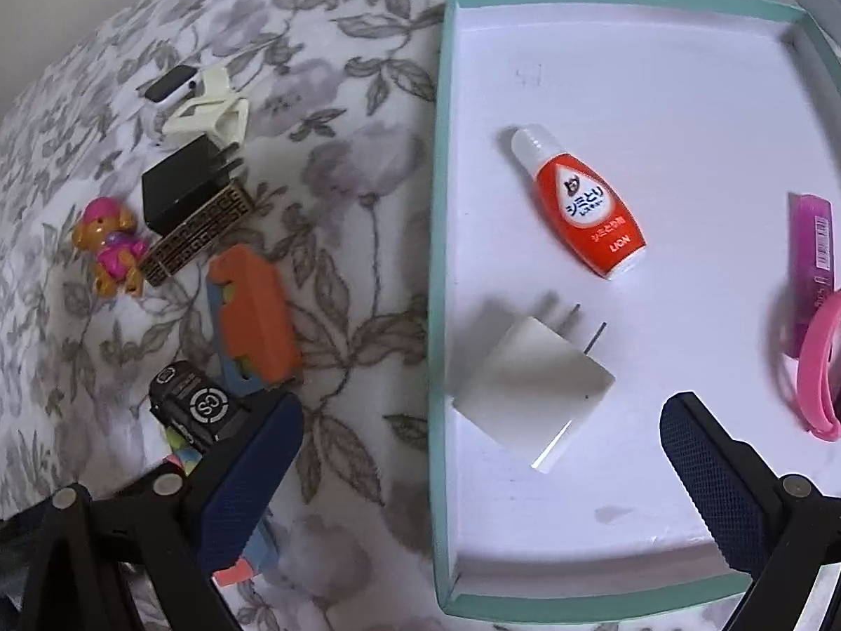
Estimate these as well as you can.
Let me know whether the orange glue bottle at column 589, row 217 exceeds 15 millimetres in width. True or false?
Answer: true
How far is the tray at column 714, row 106 away from the floral blanket at column 320, row 17, in mm?
Answer: 263 millimetres
closest to cam between the floral blanket at column 320, row 17 and the tray at column 714, row 106?
Answer: the tray
